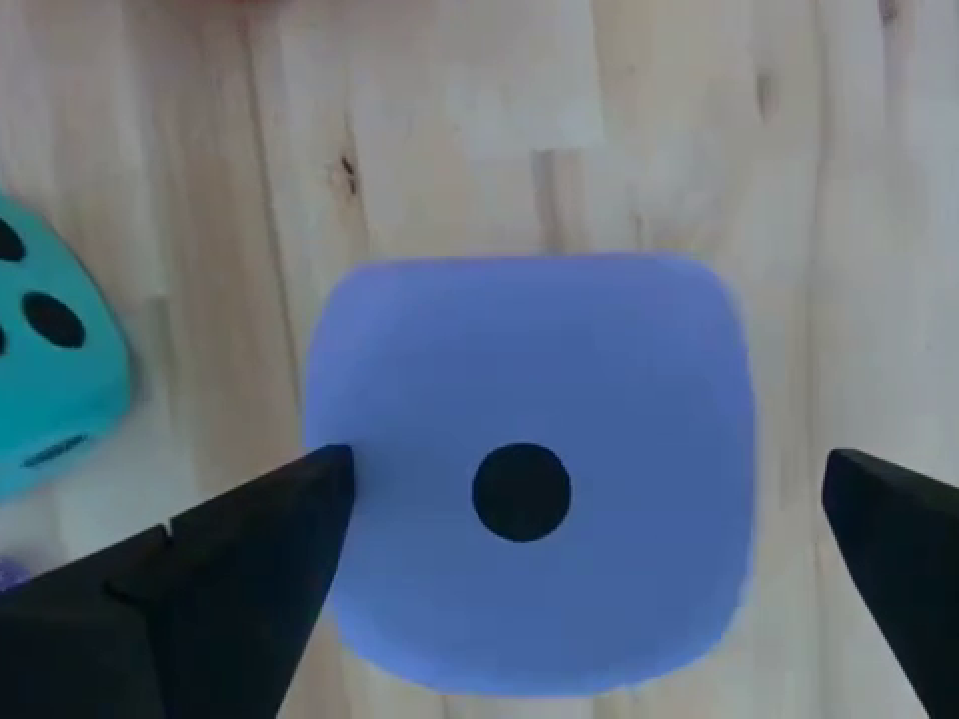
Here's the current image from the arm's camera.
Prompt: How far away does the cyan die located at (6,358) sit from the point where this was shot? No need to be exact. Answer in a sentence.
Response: The camera is 6 inches from the cyan die located at (6,358).

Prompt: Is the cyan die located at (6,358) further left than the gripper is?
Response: Yes.

